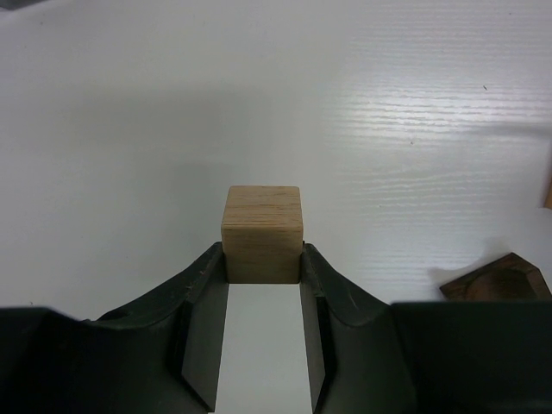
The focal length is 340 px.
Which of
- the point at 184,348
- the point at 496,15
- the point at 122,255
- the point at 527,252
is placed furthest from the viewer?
the point at 122,255

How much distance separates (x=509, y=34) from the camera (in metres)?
0.215

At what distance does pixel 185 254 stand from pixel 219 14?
0.588 ft

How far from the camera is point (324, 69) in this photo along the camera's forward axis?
0.755ft

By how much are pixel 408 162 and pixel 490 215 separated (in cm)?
7.2

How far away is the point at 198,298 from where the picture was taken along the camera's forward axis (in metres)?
0.089

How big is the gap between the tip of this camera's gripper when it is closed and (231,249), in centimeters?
2.2

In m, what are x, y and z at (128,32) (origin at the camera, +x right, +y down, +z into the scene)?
(-0.106, -0.123, 0.235)

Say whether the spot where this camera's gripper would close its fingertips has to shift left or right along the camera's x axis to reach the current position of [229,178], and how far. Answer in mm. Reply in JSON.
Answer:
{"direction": "left", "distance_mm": 31}

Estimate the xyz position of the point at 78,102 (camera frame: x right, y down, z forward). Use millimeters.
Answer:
(-151, -79, 251)

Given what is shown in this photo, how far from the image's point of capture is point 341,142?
24.1 centimetres

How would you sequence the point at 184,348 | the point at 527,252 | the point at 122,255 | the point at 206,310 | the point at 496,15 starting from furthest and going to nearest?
the point at 122,255
the point at 527,252
the point at 496,15
the point at 206,310
the point at 184,348

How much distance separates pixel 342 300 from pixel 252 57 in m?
0.200

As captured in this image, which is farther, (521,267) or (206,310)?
(521,267)

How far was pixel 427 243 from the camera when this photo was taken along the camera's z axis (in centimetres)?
25.3

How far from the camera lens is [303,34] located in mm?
226

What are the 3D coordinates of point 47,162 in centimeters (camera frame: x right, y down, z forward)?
(-18.3, -3.6, 26.5)

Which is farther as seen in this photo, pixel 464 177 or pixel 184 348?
pixel 464 177

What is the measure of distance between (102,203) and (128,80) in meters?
0.098

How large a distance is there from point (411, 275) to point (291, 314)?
0.331 feet

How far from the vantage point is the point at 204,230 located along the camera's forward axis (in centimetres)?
26.7

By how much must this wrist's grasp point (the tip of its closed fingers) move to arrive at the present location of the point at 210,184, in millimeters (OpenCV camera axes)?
(-46, -36, 108)

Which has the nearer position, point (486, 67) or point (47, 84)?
point (486, 67)

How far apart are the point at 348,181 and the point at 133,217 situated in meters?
0.172

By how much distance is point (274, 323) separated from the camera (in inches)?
11.08

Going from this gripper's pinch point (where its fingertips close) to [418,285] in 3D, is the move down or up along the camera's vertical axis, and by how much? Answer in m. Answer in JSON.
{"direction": "down", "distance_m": 0.043}

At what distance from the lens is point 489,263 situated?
0.252 metres
